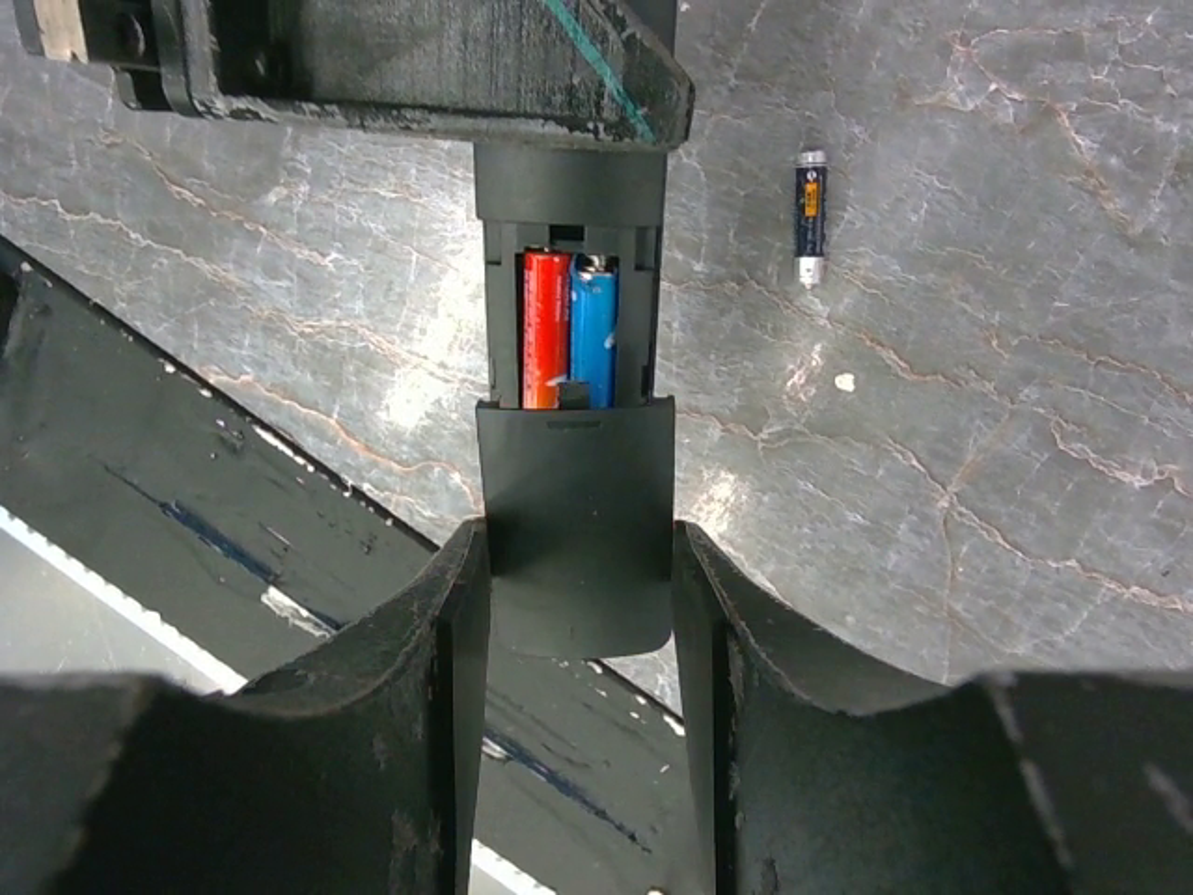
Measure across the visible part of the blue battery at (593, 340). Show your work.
Real size ≈ 3.1 cm
Edges: (592, 407), (595, 256)
Size in pixels = √((595 - 592)² + (407 - 256)²) = 151 px
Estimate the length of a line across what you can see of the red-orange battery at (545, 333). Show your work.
Real size ≈ 3.1 cm
Edges: (544, 409), (547, 252)
Size in pixels = √((547 - 544)² + (409 - 252)²) = 157 px
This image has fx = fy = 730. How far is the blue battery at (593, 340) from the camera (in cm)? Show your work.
Distance from the camera = focal length · real size / size in pixels = 730 · 3.1 / 151 = 15.0 cm
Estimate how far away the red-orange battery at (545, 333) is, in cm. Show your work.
Distance from the camera = focal length · real size / size in pixels = 730 · 3.1 / 157 = 14.4 cm
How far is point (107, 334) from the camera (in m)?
0.309
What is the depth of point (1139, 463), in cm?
24.6
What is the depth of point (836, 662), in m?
0.079
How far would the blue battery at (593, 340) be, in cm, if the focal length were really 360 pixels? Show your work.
Distance from the camera = focal length · real size / size in pixels = 360 · 3.1 / 151 = 7.4 cm
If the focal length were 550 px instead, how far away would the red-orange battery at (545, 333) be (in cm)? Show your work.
Distance from the camera = focal length · real size / size in pixels = 550 · 3.1 / 157 = 10.9 cm
